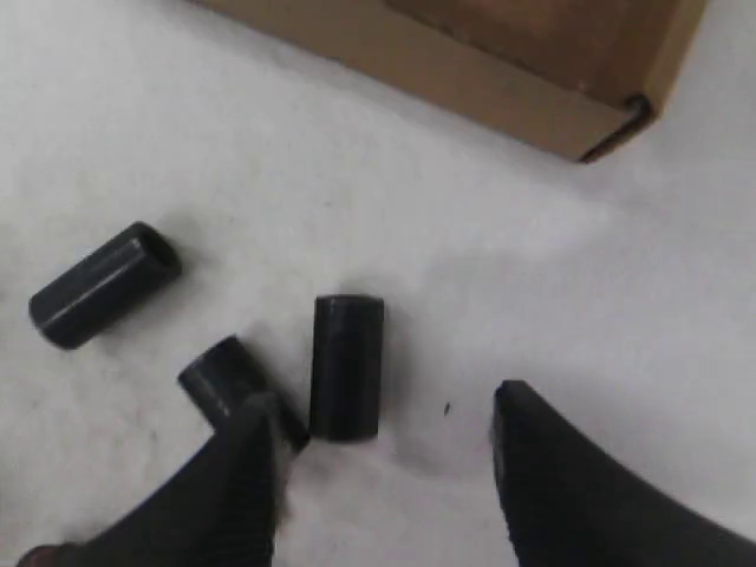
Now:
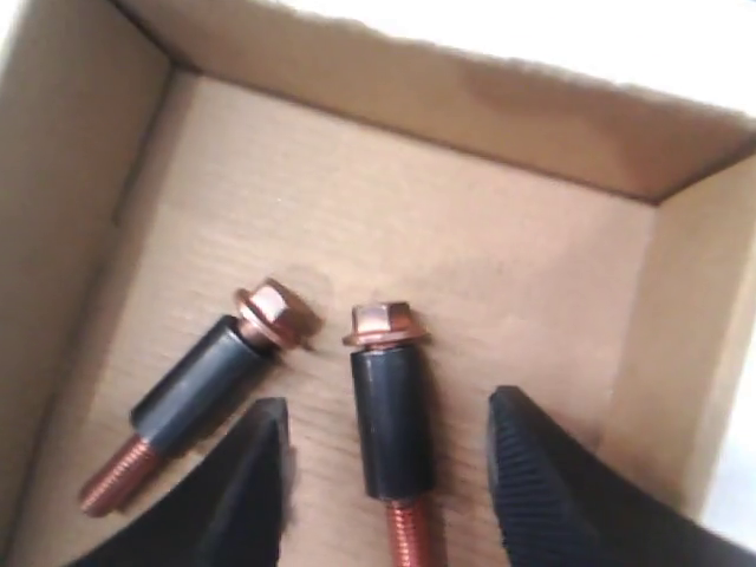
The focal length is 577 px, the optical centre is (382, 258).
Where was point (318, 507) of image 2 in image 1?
out of view
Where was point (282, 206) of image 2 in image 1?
out of view
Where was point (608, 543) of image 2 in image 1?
on the gripper
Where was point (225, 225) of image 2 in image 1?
out of view
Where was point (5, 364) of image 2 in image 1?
out of view
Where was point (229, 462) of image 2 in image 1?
on the gripper
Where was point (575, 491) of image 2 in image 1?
on the gripper
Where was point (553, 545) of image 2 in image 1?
on the gripper
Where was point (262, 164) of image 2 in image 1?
out of view
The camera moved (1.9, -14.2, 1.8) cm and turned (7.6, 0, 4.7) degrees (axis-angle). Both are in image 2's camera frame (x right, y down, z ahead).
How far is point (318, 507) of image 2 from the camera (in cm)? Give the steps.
Match in image 1: out of view, so can't triangulate
Depth by eye ≈ 14.9 cm
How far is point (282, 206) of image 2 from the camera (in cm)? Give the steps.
Match in image 1: out of view, so can't triangulate
Depth by eye ≈ 16.4 cm
